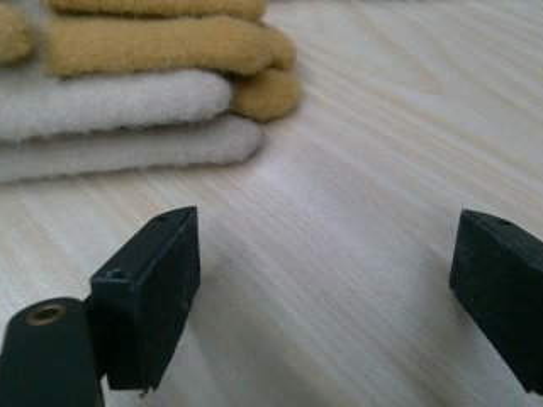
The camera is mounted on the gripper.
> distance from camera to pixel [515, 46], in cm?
14.7 cm
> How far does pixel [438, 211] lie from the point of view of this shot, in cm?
11.4 cm
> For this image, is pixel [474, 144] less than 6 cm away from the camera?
nope
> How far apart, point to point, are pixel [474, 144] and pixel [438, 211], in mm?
31 mm
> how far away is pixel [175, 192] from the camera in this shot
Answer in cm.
12.1 cm
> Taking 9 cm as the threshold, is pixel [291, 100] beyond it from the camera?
yep
